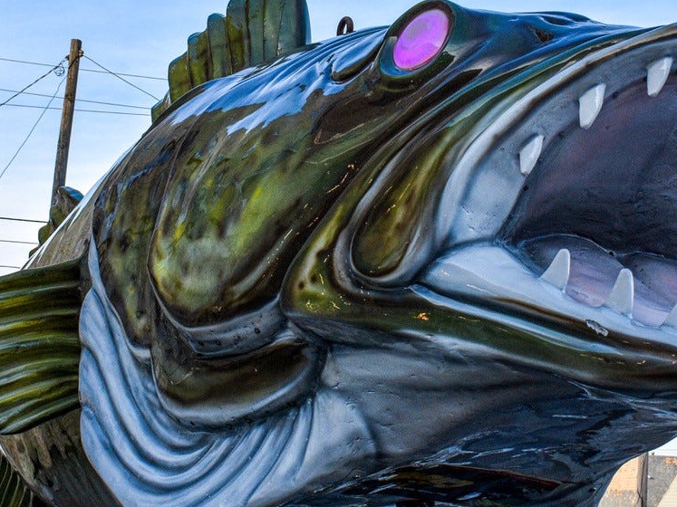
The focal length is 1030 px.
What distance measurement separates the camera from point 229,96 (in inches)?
89.5

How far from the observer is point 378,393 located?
171 cm

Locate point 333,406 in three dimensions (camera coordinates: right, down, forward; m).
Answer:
(-0.01, 0.26, 1.77)

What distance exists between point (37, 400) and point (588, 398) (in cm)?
132

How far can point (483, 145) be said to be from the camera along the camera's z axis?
155 centimetres

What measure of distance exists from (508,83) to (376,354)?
1.60 feet

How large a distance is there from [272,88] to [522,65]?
0.68 metres

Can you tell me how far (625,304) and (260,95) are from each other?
3.20 feet

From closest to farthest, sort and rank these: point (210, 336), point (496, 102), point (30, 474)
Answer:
point (496, 102) → point (210, 336) → point (30, 474)

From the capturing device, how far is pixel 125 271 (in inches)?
89.0

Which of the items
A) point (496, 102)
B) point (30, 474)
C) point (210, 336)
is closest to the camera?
point (496, 102)

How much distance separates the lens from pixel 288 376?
72.6 inches

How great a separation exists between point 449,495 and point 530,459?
0.97 feet

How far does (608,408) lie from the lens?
1661 millimetres

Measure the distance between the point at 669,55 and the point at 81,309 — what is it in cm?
147

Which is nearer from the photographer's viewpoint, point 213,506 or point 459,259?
point 459,259

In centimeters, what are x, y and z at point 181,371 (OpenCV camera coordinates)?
(-31, 23, 203)

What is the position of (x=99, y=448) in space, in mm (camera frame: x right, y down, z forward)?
(-499, 408, 2188)

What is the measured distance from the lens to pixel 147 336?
2.14 metres

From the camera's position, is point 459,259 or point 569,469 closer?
point 459,259

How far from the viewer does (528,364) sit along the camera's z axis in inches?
60.8

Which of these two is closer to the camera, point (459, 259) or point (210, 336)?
point (459, 259)

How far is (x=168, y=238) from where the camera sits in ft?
6.74
